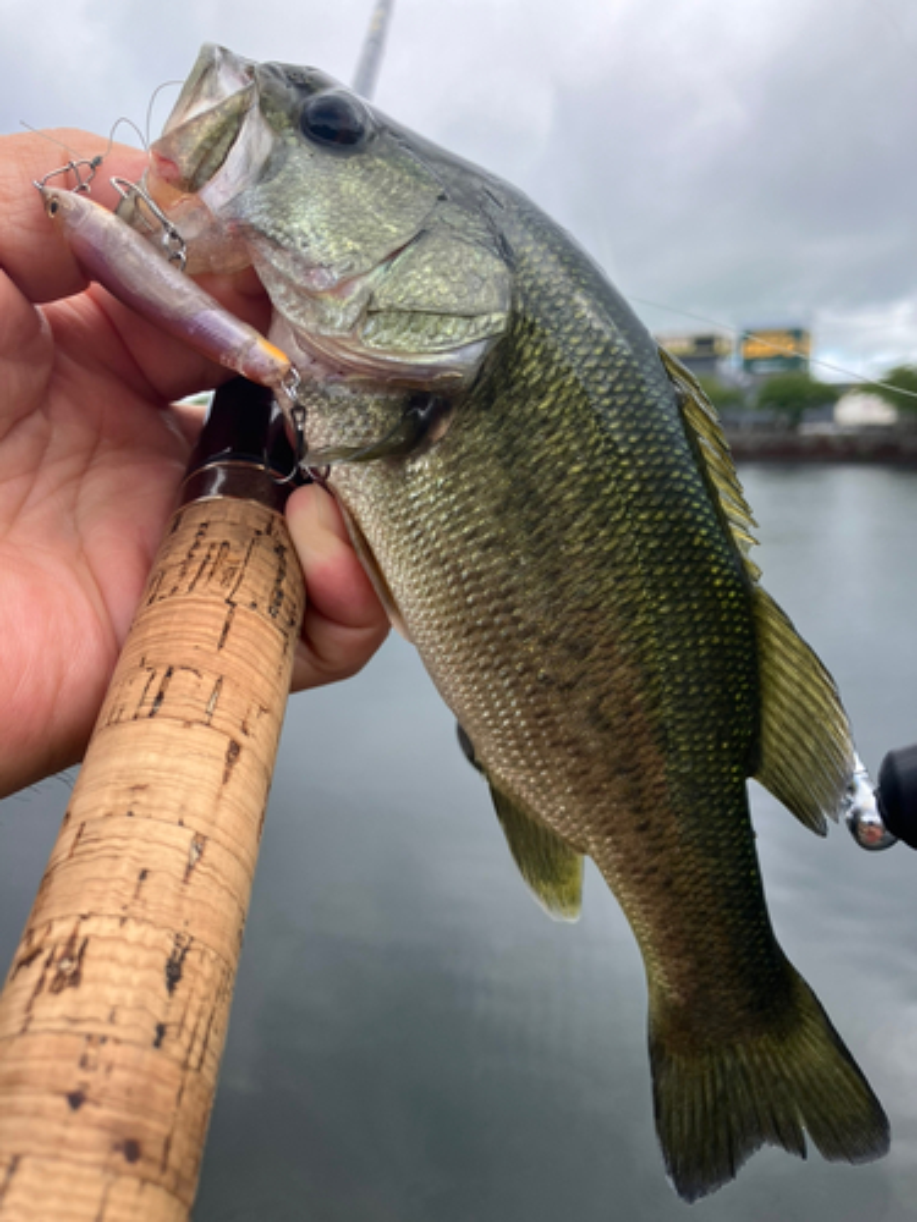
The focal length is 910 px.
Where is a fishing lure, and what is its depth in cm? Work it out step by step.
Location: (162, 289)
Edges: (35, 184), (294, 394)
Size in pixels = sqrt((294 - 35)^2 + (394 - 184)^2) = 333 px
Physical size ≈ 6.0 cm
Distance = focal length * physical size / size in pixels = 910 * 6.0 / 333 = 16.4 cm
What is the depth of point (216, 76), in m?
0.167
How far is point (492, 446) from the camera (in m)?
0.182
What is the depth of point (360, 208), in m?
0.182
